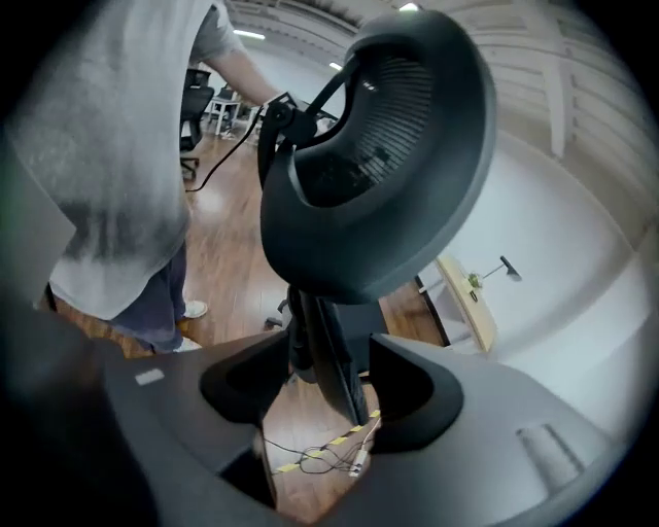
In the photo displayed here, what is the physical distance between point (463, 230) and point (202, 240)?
2884mm

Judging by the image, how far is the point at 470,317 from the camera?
82.5cm

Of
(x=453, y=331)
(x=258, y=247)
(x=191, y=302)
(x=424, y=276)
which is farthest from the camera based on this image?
(x=424, y=276)

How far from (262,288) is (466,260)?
2328 mm

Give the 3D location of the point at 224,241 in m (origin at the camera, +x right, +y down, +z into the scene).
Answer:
(-0.840, -0.142, 1.103)

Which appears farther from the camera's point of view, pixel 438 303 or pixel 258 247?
pixel 438 303

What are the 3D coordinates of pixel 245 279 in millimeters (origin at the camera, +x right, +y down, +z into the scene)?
(-593, 144, 1010)

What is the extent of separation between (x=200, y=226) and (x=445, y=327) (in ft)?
9.58

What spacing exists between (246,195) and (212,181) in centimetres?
47.1

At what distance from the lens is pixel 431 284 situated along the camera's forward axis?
198.3 cm

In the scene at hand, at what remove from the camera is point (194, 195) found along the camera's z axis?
1201mm

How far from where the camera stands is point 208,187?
1.37m

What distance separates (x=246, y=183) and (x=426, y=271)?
2762 mm

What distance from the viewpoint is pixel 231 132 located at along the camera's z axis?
2510mm

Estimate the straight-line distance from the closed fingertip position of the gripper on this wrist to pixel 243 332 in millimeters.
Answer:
949

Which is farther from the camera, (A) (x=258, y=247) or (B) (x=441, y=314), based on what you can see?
(B) (x=441, y=314)

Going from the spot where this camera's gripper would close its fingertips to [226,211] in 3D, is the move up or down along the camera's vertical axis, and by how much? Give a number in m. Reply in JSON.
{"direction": "up", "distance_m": 0.507}

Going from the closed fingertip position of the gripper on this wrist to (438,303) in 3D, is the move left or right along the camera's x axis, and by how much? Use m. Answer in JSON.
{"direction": "right", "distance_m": 1.501}

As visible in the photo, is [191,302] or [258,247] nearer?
[191,302]

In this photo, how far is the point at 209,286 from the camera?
852mm

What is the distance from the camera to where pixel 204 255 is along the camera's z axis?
3.102 ft

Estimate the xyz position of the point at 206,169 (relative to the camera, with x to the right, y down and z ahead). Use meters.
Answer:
(-1.586, -1.155, 1.517)

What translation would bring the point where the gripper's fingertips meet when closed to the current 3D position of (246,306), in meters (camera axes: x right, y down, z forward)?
(-0.530, 0.252, 0.803)

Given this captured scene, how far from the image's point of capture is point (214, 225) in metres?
1.14

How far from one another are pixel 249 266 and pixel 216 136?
3.33m

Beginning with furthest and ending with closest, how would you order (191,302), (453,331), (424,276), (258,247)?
1. (424,276)
2. (453,331)
3. (258,247)
4. (191,302)

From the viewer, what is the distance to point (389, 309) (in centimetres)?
160.5
